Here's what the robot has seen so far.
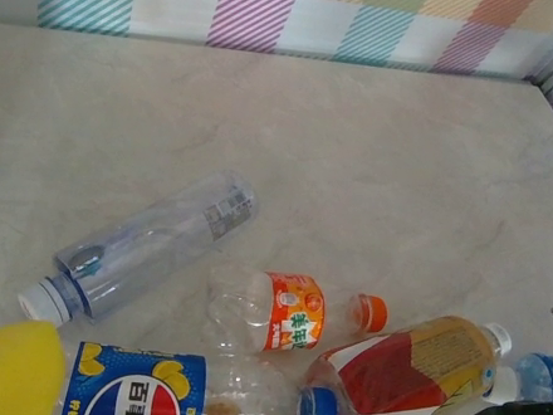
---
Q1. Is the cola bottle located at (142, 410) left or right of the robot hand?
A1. left

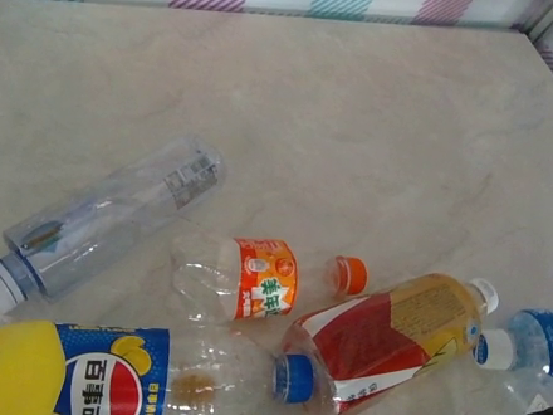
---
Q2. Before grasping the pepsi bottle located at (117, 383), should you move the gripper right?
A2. nope

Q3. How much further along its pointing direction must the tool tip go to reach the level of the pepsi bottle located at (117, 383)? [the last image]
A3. about 119 millimeters

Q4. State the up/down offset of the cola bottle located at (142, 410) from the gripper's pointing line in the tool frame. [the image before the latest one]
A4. down 178 millimeters

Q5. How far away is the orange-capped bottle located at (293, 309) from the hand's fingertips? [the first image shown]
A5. about 271 millimeters

